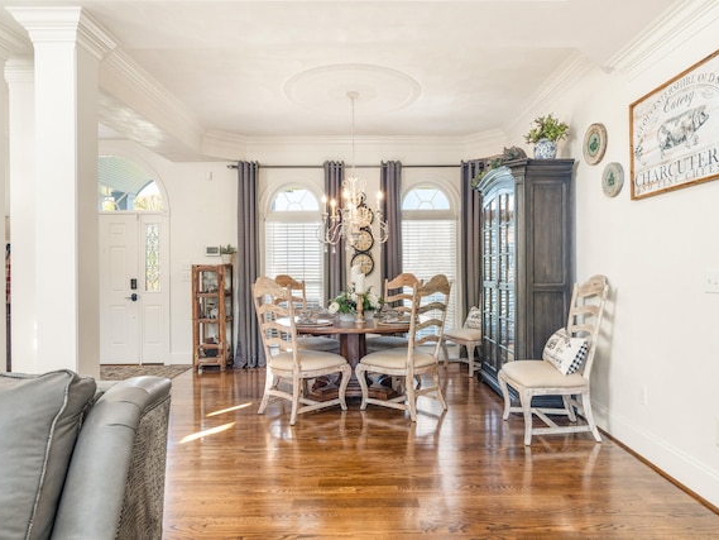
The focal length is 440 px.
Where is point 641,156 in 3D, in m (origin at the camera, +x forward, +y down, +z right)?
(2.86, -0.75, 1.86)

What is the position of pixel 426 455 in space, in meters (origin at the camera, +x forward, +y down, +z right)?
(2.87, 1.22, 0.44)

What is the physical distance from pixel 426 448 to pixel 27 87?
3.74 m

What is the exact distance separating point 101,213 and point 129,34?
3683 mm

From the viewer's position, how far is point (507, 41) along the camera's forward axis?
286 centimetres

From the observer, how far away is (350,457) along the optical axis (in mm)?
2865

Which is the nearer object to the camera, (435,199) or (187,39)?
(187,39)

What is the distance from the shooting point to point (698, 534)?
202 centimetres

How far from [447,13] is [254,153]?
3.80 meters

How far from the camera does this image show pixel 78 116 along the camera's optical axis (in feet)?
8.55

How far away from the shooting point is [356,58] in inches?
141

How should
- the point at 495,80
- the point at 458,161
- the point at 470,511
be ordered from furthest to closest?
the point at 458,161
the point at 495,80
the point at 470,511

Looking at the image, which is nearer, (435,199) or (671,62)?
(671,62)

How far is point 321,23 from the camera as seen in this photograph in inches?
104

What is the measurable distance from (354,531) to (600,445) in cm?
196

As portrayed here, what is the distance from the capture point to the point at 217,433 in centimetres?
334

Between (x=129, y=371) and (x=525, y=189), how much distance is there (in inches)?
198

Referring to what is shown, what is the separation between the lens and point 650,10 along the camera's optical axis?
97.3 inches

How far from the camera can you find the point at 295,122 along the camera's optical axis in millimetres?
5156

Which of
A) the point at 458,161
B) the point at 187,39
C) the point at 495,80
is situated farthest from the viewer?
the point at 458,161

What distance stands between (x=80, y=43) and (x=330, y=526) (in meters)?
3.04

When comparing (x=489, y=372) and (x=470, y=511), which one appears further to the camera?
(x=489, y=372)

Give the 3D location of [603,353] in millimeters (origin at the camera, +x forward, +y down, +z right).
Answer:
(3340, 643, 1880)
